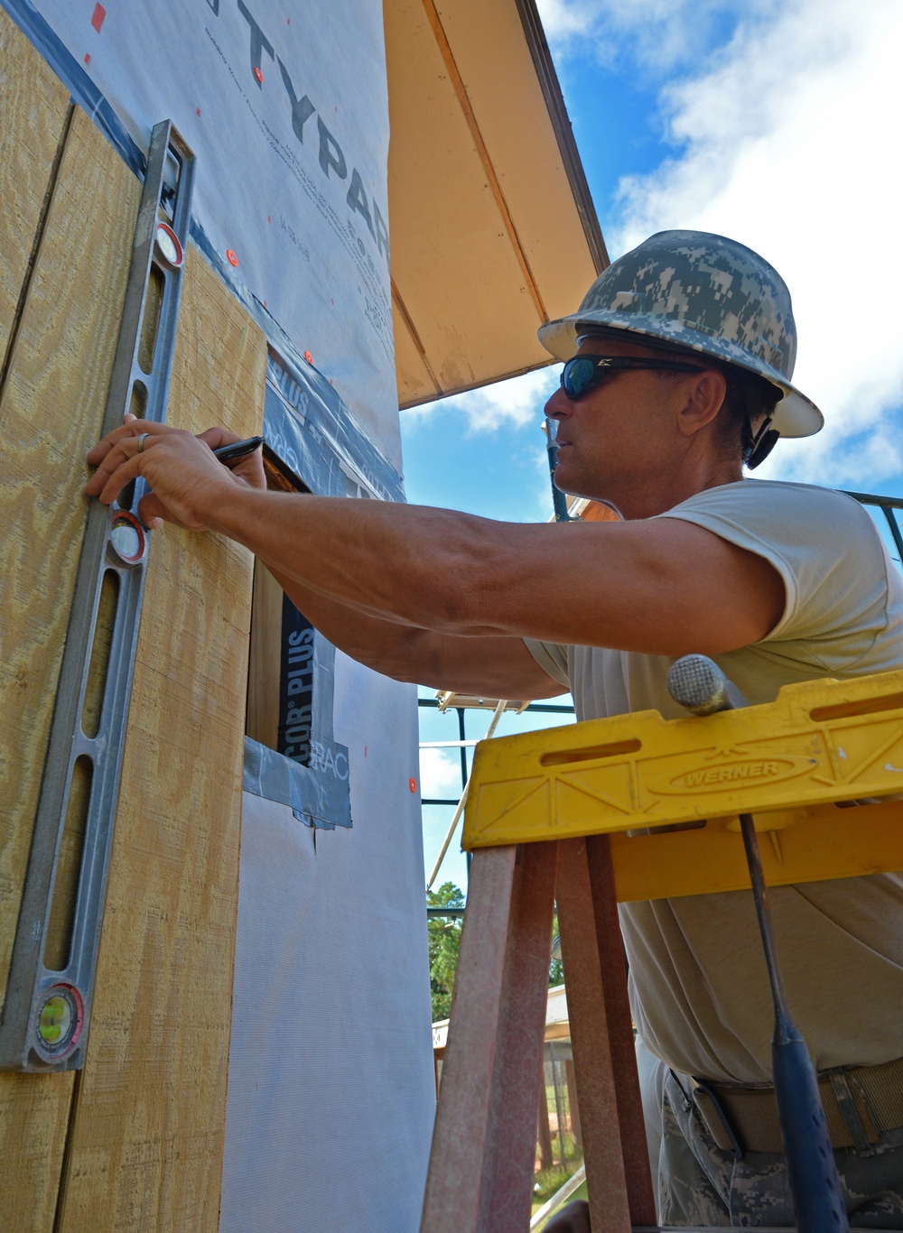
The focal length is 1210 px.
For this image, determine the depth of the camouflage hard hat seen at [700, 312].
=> The camera is 118.3 centimeters from the camouflage hard hat seen at [700, 312].
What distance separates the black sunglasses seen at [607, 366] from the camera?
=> The depth is 120.4 centimeters.
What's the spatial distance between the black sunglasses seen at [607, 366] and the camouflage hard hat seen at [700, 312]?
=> It's about 10.2 centimeters.
